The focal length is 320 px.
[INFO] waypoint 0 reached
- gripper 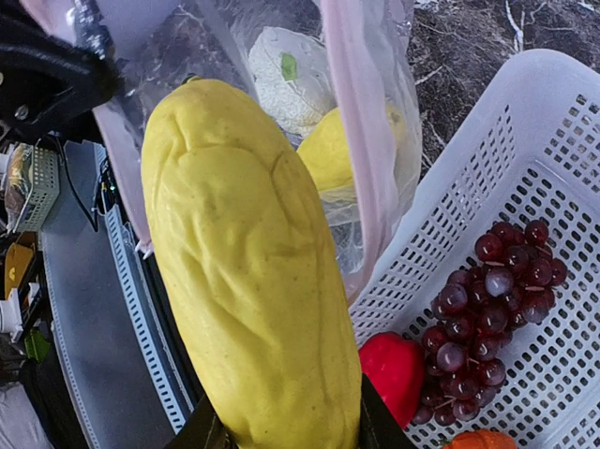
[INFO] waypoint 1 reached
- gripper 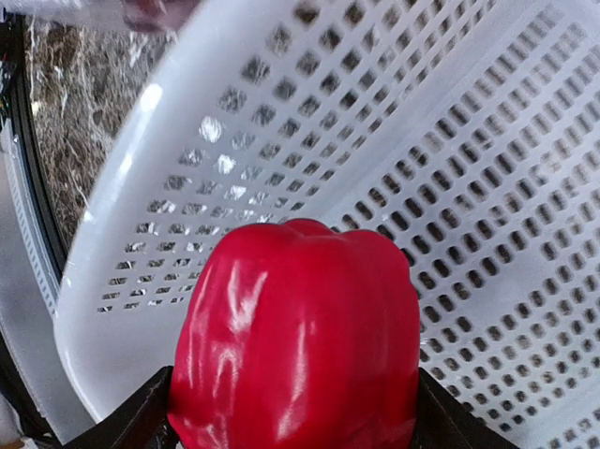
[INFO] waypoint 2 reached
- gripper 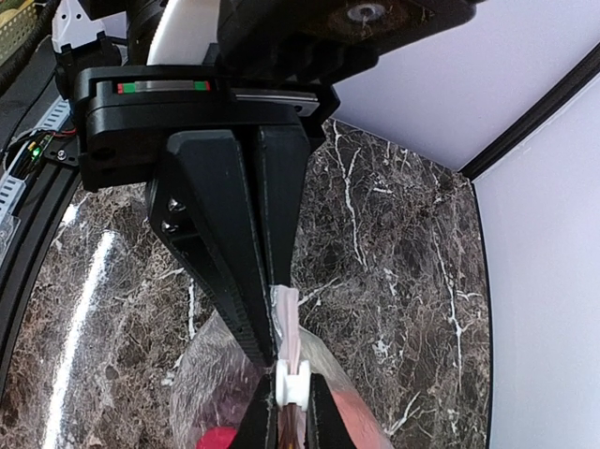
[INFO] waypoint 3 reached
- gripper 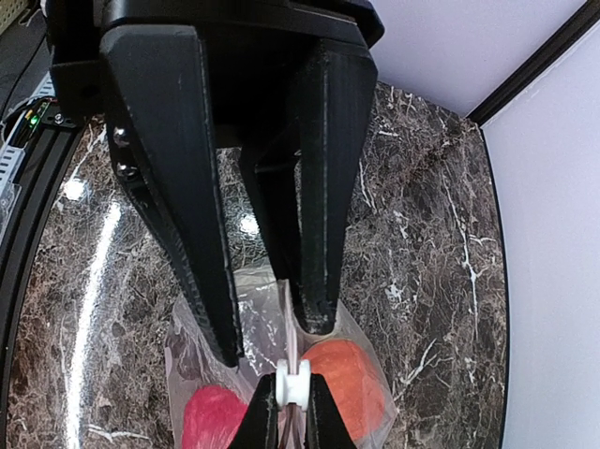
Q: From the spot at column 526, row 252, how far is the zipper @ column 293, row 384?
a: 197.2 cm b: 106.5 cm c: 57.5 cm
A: c
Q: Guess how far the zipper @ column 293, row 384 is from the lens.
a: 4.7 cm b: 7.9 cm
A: b
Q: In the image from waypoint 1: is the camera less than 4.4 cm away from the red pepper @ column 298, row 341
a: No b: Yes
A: a
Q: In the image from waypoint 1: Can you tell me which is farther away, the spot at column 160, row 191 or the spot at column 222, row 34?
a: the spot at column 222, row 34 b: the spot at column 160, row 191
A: b
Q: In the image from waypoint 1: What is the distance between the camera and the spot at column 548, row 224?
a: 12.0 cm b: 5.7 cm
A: a
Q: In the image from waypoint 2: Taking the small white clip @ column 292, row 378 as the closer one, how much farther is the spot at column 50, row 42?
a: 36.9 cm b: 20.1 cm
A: a
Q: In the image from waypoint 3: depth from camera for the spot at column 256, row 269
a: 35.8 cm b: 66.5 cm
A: a
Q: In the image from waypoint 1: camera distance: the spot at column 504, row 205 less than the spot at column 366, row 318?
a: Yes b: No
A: b
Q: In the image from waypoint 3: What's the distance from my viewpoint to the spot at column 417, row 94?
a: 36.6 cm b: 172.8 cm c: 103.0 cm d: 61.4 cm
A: d
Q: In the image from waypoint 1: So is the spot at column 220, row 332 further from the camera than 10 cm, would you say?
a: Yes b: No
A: b
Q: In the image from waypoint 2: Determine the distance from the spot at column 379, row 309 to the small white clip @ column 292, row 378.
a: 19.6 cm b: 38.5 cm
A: b
